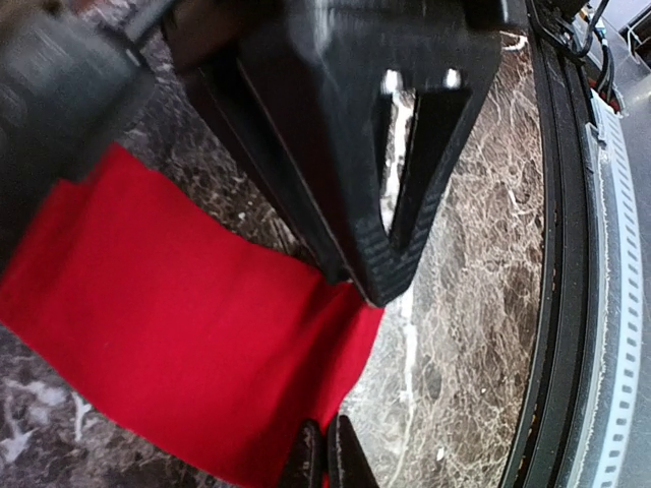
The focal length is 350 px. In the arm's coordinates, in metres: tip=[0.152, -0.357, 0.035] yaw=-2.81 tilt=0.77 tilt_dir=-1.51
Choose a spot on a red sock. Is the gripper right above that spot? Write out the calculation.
Red sock: at (184, 306)
Spot straight below the gripper: (307, 415)
Gap right in the image ≈ -0.042 m
Gap up in the image ≈ 0.037 m
Image right, in the arm's axes = (cos(yaw), sin(yaw)) = (cos(-2.81), sin(-2.81)) = (-0.946, -0.326)
Image up, in the arm's axes = (-sin(yaw), cos(yaw)) = (0.326, -0.946)
Move = gap right × image right + gap up × image up = -0.042 × (-0.946, -0.326) + 0.037 × (0.326, -0.946) = (0.052, -0.021) m
Goal = tip + move = (0.152, -0.357) + (0.052, -0.021) = (0.204, -0.378) m
Length of the move = √(0.052² + (-0.021)²) = 0.056 m
Lined up (within 0.02 m)? 0.056 ≥ 0.02, so no
